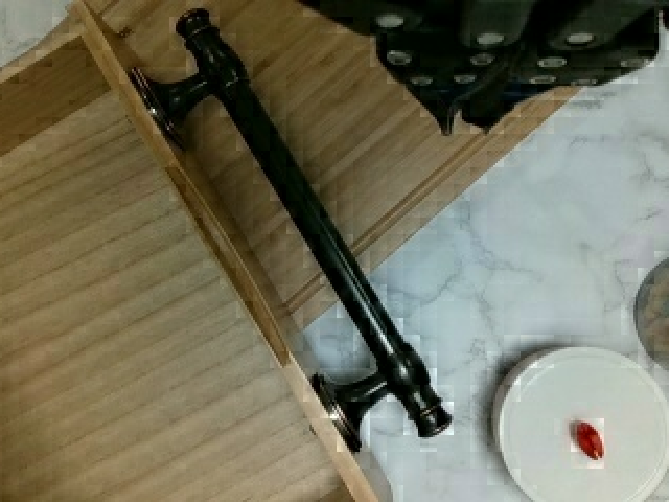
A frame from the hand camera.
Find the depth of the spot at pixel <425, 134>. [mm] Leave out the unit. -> 484
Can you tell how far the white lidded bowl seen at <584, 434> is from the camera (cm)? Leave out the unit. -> 43.3
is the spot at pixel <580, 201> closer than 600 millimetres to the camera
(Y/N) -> Y
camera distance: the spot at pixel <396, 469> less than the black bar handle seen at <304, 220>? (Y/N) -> N
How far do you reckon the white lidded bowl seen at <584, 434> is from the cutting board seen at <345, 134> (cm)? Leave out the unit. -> 26.8
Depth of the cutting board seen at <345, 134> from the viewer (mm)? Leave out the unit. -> 486
